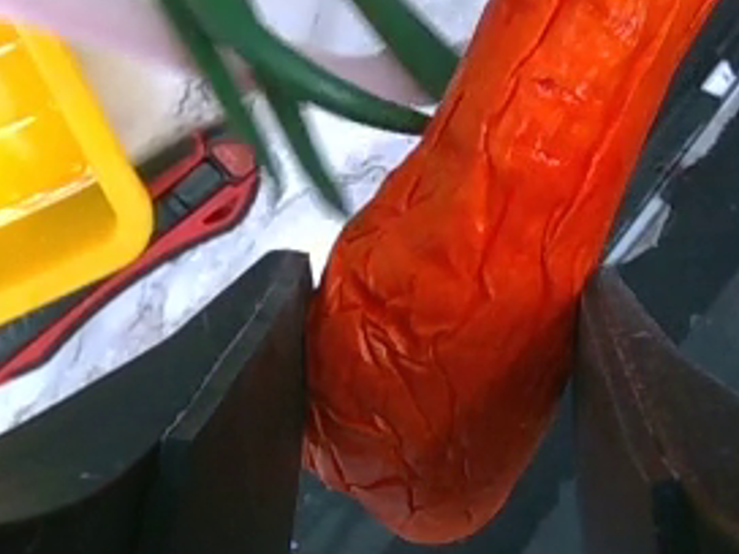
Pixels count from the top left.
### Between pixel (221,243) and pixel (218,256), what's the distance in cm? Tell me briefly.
My estimate is 0.6 centimeters.

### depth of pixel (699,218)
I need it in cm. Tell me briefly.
I'd say 48.4 centimeters.

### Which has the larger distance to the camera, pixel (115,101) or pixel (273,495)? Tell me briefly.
The more distant is pixel (115,101).

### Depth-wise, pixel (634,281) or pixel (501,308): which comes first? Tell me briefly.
The closer one is pixel (501,308).

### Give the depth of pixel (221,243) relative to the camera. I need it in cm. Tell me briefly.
That's 44.3 centimeters.

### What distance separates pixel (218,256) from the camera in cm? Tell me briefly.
44.6 centimeters.

